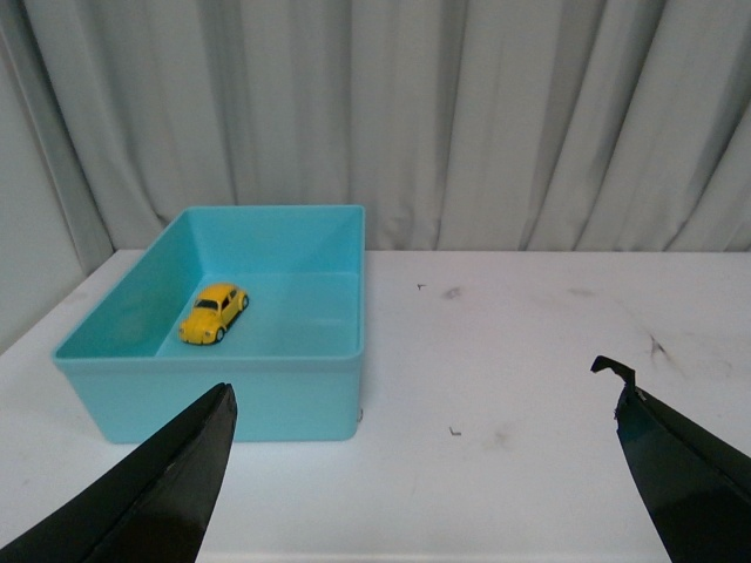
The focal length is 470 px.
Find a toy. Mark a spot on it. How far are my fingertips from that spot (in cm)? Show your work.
Where the fingertips would meet: pixel (416, 387), depth ~ 10.2 cm
Toy: pixel (212, 313), depth ~ 51.3 cm
Forward = object depth - fingertip depth = 51.3 - 10.2 = 41.1 cm
Right of the fingertips ~ -18.7 cm
Down from the fingertips ~ 0.7 cm
Distance = sqrt(forward**2 + right**2 + down**2) = sqrt(41.1**2 + (-18.7)**2 + 0.7**2) = 45.2 cm
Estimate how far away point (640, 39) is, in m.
0.54
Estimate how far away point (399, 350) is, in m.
0.52
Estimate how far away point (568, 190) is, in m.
0.64
